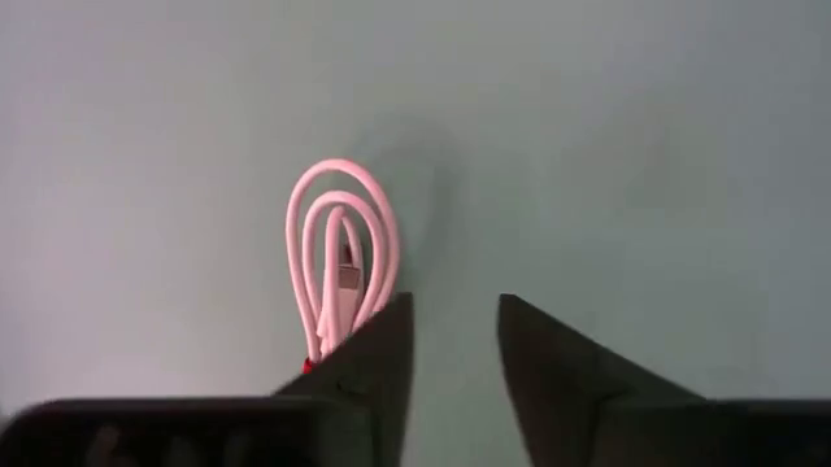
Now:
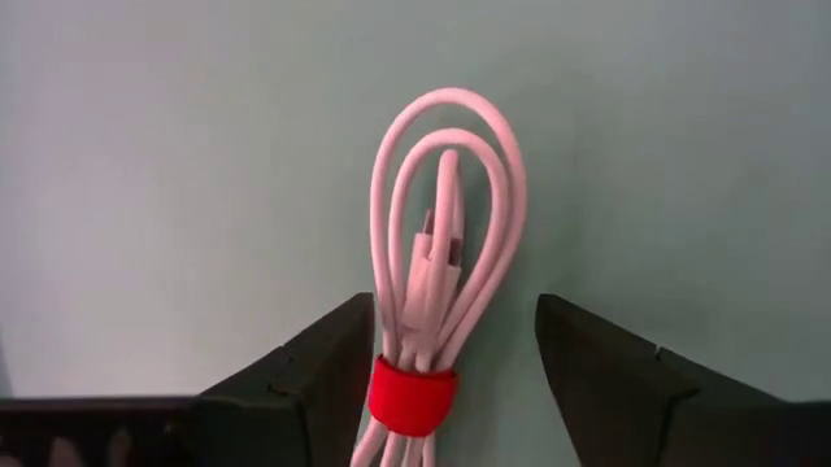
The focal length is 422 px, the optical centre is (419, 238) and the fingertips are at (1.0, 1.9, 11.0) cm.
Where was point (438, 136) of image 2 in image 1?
[328, 197]
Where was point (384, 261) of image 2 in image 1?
[302, 291]
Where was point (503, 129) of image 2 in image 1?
[375, 190]
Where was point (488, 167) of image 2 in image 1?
[367, 219]
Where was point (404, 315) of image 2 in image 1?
[318, 329]
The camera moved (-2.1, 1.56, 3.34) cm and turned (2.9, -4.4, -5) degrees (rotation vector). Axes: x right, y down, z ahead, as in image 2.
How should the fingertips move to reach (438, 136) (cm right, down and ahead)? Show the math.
Match in image 1: (328, 197)
Lens distortion: small
Without the rotation = (328, 197) rotated by (-2.9, 4.4, 5) degrees = (365, 213)
Shift in y = 213 - 136 = 77 px
Pixels from centre = 213 - 238 = -25 px
Depth = (focal length * move down - pixels from centre * move ahead) / shift = (422 * 1.56 - (-25) * 3.34) / 77 = (658.32 - (-83.5)) / 77 = 741.82 / 77 = 9.6 cm
Right of the camera = (x - centre x) * depth / focal length = (438 - 419) * 9.6 / 422 = 0.4 cm
Down from the camera = (y - centre y) * depth / focal length = (136 - 238) * 9.6 / 422 = -2.3 cm
From the fingertips = (right, down, depth) - fingertips = (0.4, -2.3, 9.6) - (1.0, 1.9, 11.0) = (-0.6, -4.2, -1.4) cm
Between the fingers? no
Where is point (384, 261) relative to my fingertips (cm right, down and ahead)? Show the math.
Match in image 1: (302, 291)
Lens distortion: small
Without the rotation = (302, 291) rotated by (-2.9, 4.4, 5) degrees = (330, 303)
Shift in x = 330 - 384 = -54 px
Pixels from centre = 330 - 419 = -89 px
Depth = (focal length * move right - pixels from centre * move ahead) / shift = (422 * (-2.1) - (-89) * 3.34) / (-54) = (-886.2 - (-297.26)) / (-54) = -588.94 / (-54) = 10.9 cm
Right of the camera = (x - centre x) * depth / focal length = (384 - 419) * 10.9 / 422 = -0.9 cm
Down from the camera = (y - centre y) * depth / focal length = (261 - 238) * 10.9 / 422 = 0.6 cm
From the fingertips = (right, down, depth) - fingertips = (-0.9, 0.6, 10.9) - (1.0, 1.9, 11.0) = (-1.9, -1.3, -0.1) cm
Between the fingers? maybe
